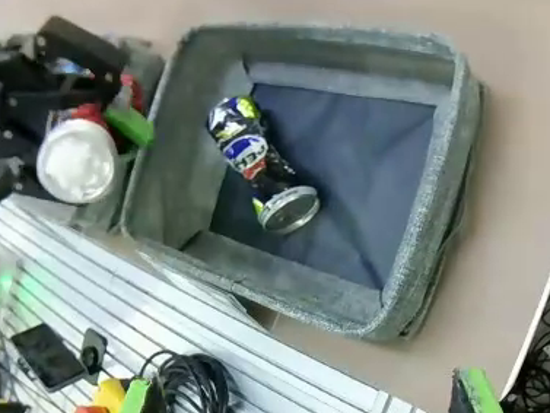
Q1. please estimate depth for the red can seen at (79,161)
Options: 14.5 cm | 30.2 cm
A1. 30.2 cm

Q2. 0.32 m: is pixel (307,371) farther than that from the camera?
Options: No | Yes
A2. Yes

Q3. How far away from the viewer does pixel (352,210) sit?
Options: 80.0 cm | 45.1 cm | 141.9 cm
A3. 45.1 cm

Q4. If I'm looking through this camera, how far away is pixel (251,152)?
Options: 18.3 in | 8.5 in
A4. 18.3 in

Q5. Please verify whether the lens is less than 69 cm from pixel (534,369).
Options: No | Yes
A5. No

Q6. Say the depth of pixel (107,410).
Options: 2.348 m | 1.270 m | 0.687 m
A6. 0.687 m

